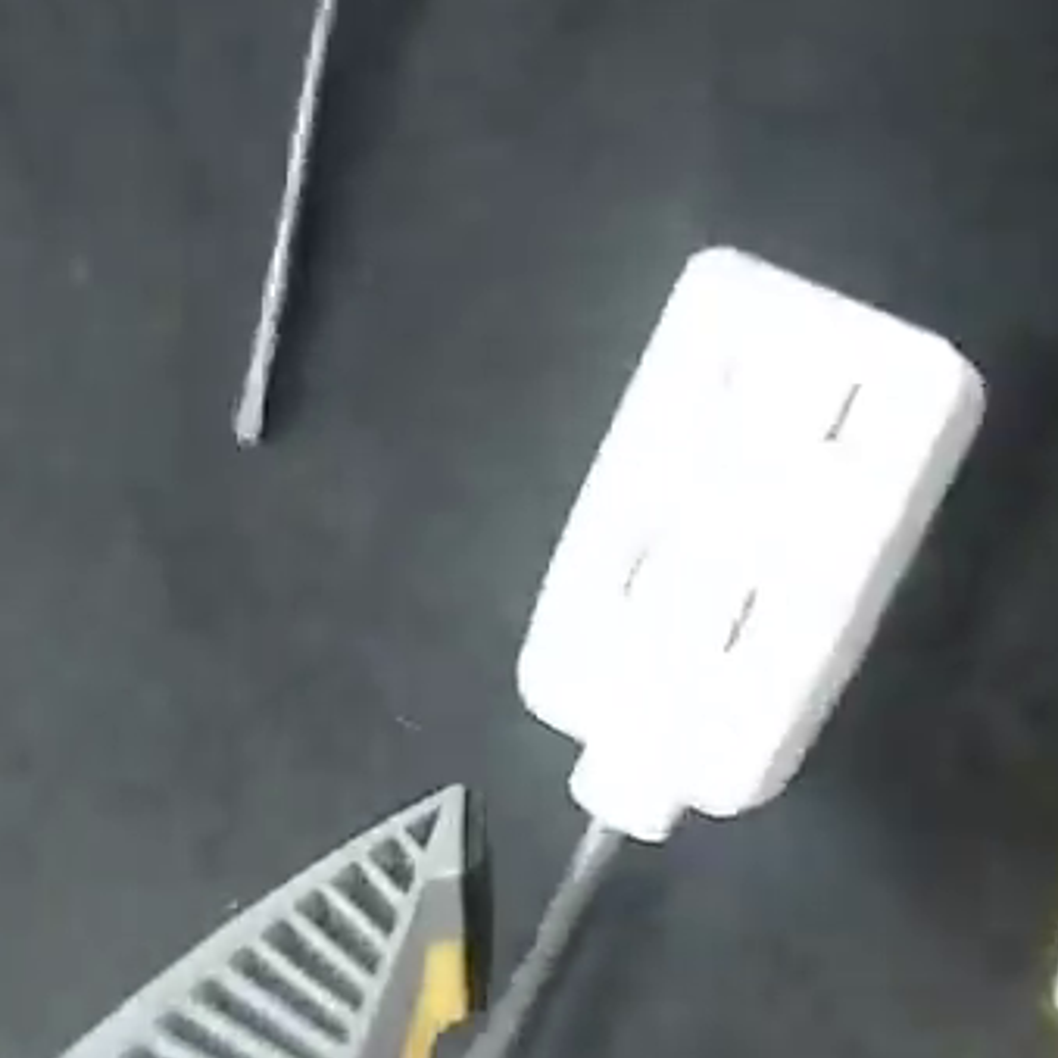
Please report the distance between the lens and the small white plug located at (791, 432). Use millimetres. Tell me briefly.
The camera is separated from the small white plug located at (791, 432) by 136 mm.
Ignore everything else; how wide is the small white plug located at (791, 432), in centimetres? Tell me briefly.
The physical width of the small white plug located at (791, 432) comes out to 3.2 cm.
